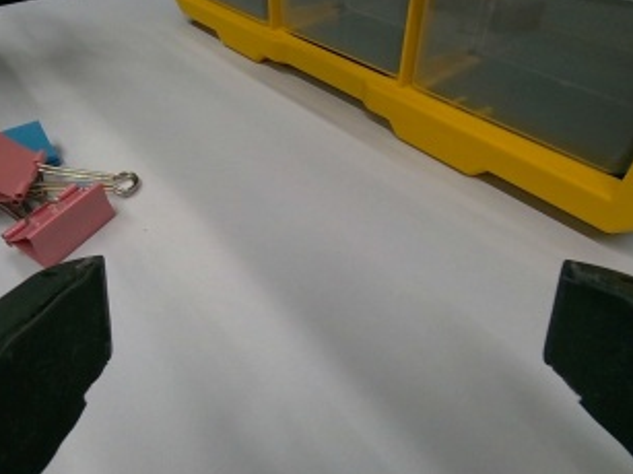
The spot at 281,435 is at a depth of 13.9 centimeters.
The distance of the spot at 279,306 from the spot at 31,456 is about 11.8 centimeters.
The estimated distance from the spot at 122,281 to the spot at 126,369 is 4.3 centimeters.
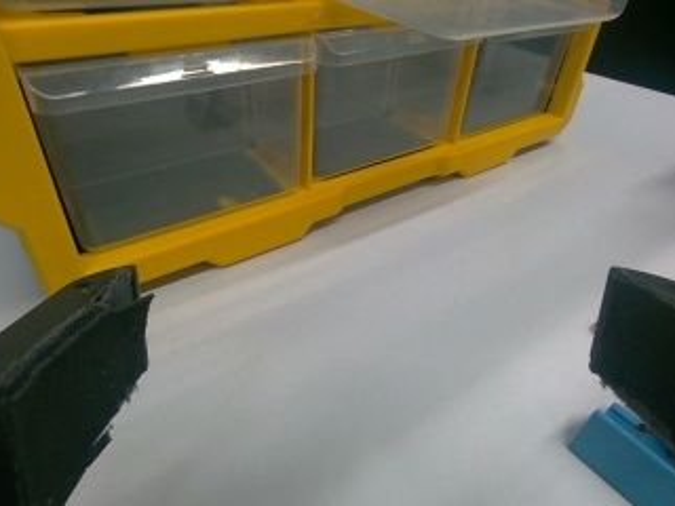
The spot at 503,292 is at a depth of 23.8 centimeters.
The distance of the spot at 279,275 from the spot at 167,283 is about 5.6 centimeters.
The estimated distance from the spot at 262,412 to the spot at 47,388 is 12.3 centimeters.
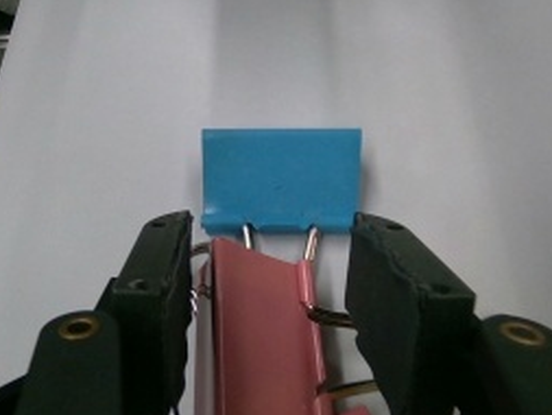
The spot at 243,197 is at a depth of 12.6 centimeters.
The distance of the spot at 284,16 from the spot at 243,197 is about 8.2 centimeters.
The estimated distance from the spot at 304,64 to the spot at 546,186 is 8.0 centimeters.
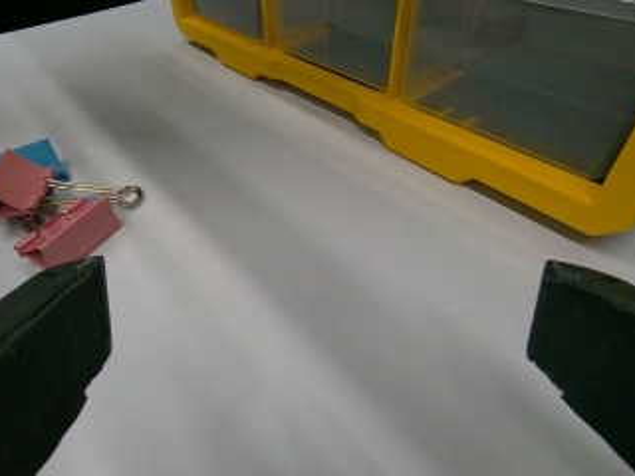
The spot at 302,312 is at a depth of 17.7 centimeters.
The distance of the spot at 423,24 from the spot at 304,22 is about 9.5 centimeters.
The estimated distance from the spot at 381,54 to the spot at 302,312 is 16.1 centimeters.
